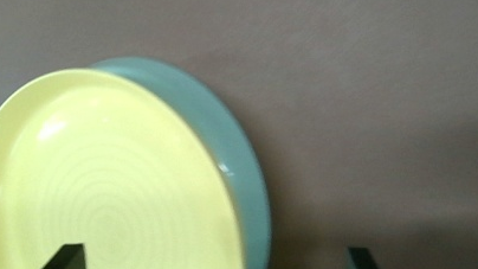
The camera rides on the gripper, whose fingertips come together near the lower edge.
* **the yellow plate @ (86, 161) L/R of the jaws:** left
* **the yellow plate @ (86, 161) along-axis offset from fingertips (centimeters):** 10.8
